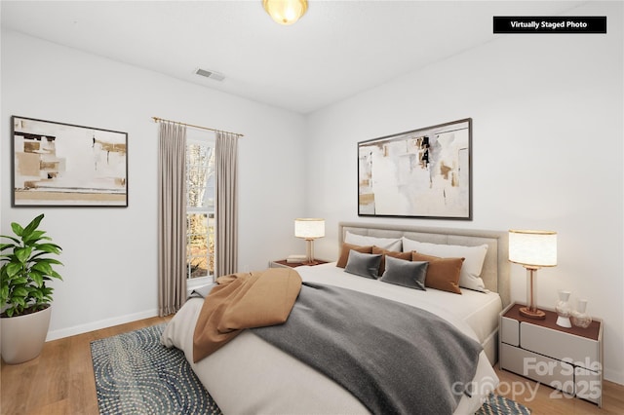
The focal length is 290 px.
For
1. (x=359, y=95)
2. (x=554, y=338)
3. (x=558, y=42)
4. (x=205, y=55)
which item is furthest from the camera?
(x=359, y=95)

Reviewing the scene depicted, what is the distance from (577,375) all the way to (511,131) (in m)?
1.96

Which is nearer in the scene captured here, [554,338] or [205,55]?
[554,338]

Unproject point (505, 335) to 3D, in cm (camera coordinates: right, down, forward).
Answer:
(151, 100, 229)

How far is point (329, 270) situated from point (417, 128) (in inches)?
75.8

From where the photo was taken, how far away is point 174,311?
352cm

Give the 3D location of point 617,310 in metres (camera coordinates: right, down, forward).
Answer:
(2.27, 0.76, 2.19)

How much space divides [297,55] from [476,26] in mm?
1653

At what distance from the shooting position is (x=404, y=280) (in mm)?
2680

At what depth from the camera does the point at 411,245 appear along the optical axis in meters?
3.16

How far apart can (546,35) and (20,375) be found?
16.5 ft

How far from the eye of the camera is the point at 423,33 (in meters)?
2.68

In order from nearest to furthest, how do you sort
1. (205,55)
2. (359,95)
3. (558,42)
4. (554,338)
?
(554,338), (558,42), (205,55), (359,95)

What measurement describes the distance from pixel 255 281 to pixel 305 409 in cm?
111

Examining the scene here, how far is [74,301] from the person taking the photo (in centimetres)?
295

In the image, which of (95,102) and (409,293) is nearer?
(409,293)

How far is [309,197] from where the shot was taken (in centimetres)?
487

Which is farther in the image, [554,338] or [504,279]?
[504,279]

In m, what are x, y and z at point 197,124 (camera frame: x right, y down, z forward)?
(-1.47, -1.07, 3.77)

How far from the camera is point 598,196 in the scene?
2.24 meters

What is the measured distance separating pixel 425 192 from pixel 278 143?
236 centimetres

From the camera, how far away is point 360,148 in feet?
13.2

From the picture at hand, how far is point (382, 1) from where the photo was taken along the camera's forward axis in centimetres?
227
